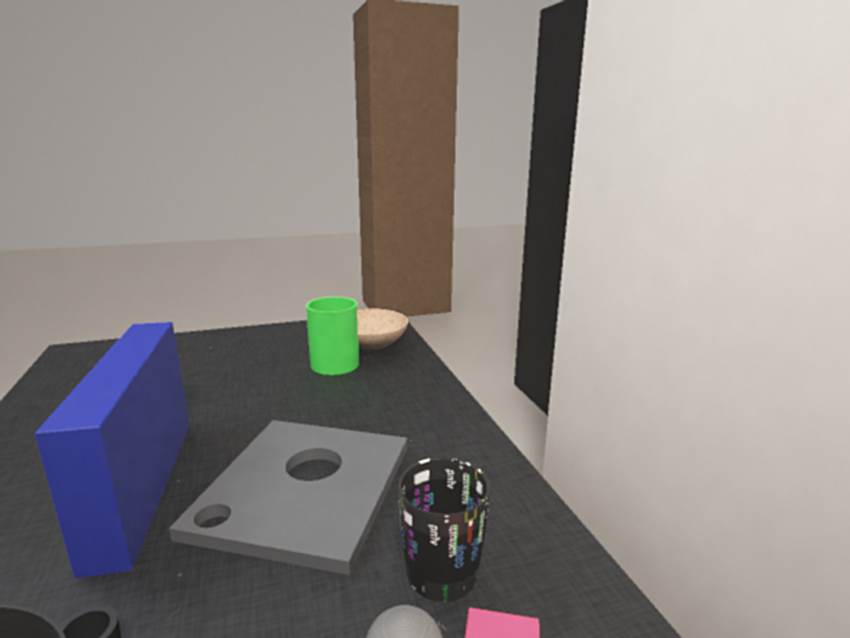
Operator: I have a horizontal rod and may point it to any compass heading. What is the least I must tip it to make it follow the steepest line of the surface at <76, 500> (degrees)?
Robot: 90 degrees
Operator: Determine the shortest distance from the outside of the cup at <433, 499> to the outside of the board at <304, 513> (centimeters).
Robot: 3.5 centimetres
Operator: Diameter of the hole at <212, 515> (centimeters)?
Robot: 2.6 centimetres
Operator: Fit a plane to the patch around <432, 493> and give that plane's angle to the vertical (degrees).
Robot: 3 degrees
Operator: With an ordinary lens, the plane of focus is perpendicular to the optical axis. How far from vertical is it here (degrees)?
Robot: 20 degrees
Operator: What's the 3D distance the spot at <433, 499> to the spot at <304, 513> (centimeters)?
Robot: 10.2 centimetres
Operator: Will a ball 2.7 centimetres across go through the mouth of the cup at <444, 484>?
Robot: yes
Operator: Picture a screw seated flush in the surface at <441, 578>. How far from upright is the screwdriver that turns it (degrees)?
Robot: 84 degrees
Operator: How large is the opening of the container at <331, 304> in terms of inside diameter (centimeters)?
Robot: 5.5 centimetres
